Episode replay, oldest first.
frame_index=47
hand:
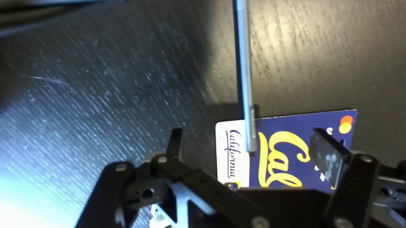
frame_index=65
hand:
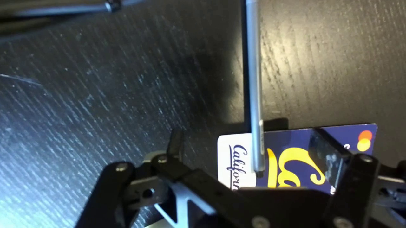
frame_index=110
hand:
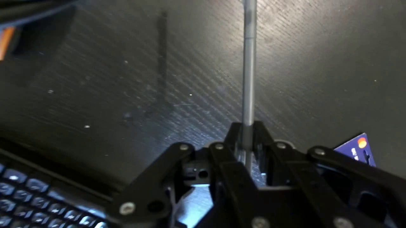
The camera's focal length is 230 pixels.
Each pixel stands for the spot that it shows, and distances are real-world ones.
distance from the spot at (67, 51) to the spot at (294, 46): 0.26 m.
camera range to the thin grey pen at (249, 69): 0.15 m.
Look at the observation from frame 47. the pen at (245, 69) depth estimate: 0.18 m.
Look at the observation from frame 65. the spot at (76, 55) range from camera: 0.14 m.
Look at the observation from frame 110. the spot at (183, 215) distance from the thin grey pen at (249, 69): 0.10 m.
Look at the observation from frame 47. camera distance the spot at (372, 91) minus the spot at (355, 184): 0.12 m.
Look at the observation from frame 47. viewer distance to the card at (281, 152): 0.22 m.
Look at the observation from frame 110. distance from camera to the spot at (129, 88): 0.27 m.
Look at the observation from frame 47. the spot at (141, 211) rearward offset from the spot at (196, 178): 0.13 m.
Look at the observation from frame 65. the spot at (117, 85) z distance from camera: 0.15 m.
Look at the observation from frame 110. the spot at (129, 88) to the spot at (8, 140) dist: 0.15 m.
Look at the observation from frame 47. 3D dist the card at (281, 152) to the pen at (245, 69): 0.09 m.
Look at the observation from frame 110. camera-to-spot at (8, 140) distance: 0.27 m.
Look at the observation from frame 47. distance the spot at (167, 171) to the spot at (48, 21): 0.13 m.
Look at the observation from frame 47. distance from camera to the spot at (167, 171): 0.11 m.
